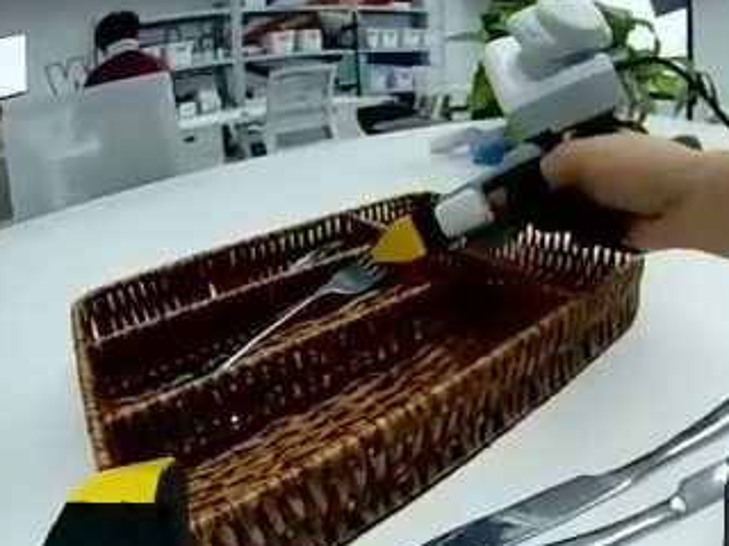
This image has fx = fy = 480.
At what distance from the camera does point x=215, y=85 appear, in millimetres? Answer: 4257 mm
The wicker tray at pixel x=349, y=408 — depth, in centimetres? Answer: 25.7 cm
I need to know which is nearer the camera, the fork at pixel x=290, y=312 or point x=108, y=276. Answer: the fork at pixel x=290, y=312
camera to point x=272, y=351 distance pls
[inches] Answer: 9.5 in
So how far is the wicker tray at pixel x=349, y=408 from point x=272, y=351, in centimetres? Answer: 5.4 cm
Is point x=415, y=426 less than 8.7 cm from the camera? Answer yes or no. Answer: no
